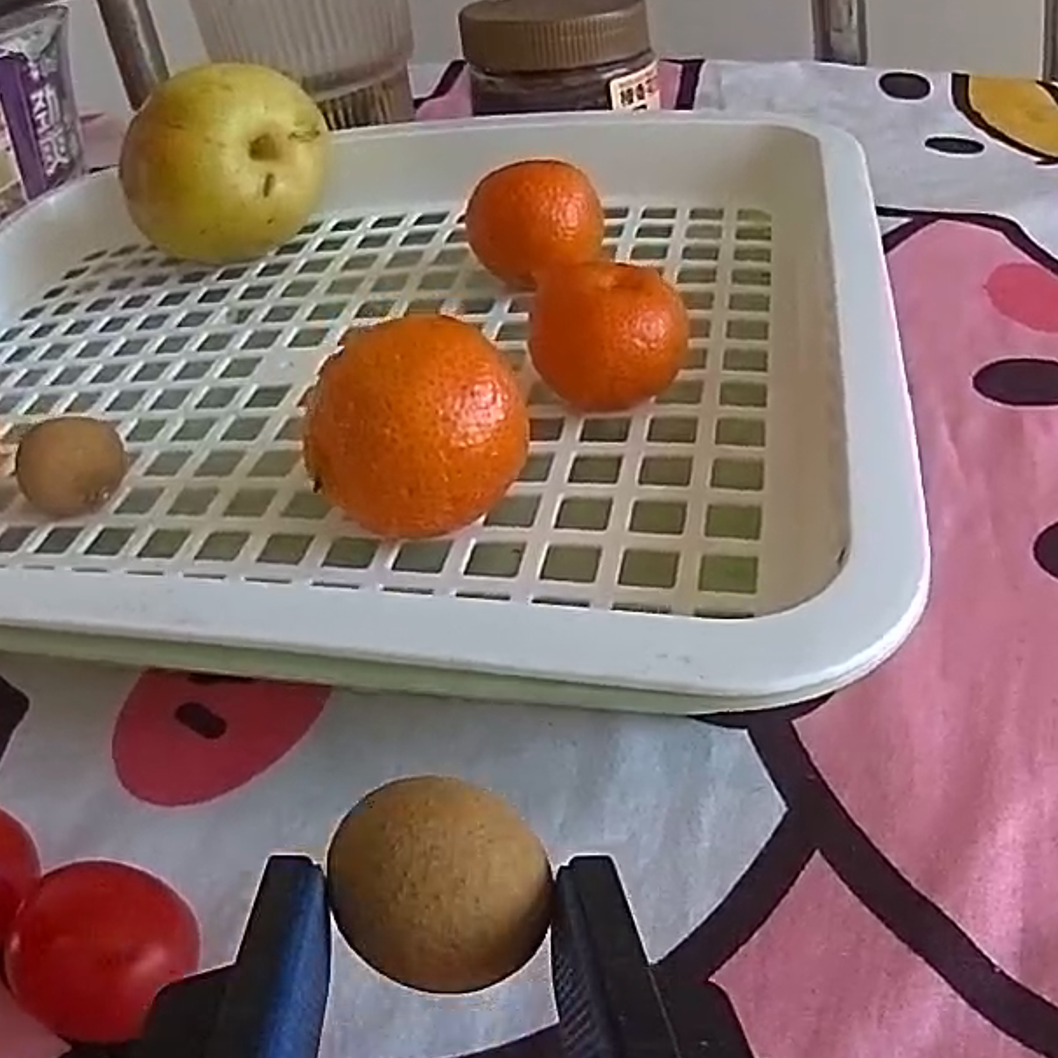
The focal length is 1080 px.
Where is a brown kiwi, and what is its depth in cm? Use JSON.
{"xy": [441, 883], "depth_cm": 11.5}
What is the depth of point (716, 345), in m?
0.261
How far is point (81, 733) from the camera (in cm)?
21.9
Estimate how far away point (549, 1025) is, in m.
0.154
